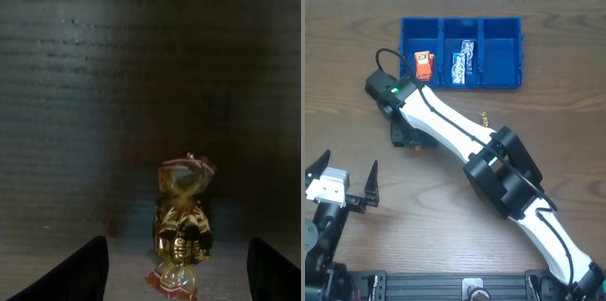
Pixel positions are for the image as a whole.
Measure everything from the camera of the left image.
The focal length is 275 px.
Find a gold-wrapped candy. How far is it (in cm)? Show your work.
Position in the image: (181, 224)
Edges: (153, 222), (211, 229)
Apparent size = sqrt((211 - 153)**2 + (229 - 222)**2) = 58 px
Physical size ~ 2.0 cm
Depth = focal length * physical size / apparent size = 275 * 2.0 / 58 = 9.5 cm
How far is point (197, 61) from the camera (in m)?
0.081
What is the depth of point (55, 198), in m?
0.100
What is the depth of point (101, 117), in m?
0.088
